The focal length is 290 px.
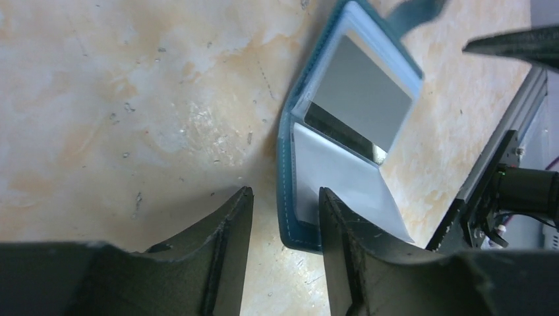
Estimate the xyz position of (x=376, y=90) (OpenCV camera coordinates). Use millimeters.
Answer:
(62, -46, 192)

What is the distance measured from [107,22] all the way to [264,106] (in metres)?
0.078

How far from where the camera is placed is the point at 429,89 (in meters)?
0.267

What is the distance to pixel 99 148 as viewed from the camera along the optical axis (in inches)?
4.32

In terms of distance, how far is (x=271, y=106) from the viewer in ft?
0.517

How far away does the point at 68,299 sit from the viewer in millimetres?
30

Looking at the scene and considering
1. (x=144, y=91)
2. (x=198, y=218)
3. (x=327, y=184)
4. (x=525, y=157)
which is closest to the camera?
(x=144, y=91)

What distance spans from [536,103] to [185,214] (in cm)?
64.8

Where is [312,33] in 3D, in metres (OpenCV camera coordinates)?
(0.017, -0.075, 0.170)

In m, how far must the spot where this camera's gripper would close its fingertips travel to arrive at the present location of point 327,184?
0.029

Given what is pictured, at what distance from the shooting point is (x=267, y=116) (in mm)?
157

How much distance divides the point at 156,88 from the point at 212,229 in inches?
2.67

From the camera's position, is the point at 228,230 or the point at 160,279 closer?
the point at 160,279

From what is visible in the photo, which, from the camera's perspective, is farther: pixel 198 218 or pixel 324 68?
pixel 324 68

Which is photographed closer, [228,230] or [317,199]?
[228,230]

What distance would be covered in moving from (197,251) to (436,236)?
0.320 metres

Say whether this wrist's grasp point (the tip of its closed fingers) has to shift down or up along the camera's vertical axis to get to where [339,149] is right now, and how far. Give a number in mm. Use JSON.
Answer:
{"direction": "up", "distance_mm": 25}

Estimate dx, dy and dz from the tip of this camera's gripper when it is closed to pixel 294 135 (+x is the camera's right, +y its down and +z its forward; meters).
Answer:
(0.006, -0.032, 0.011)

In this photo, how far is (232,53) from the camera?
0.140m

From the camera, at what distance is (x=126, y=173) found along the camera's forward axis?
117 millimetres

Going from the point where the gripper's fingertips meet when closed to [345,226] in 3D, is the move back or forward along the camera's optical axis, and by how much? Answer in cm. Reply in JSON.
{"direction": "back", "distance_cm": 5.6}

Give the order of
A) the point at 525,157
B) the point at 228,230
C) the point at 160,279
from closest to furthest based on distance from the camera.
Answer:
1. the point at 160,279
2. the point at 228,230
3. the point at 525,157

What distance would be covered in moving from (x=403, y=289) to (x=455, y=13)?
327 millimetres

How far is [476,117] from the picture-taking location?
349mm

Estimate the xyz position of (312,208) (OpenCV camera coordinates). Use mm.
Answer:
(15, 26, 148)

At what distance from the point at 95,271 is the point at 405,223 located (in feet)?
0.904

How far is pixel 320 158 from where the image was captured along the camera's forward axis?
0.167 m
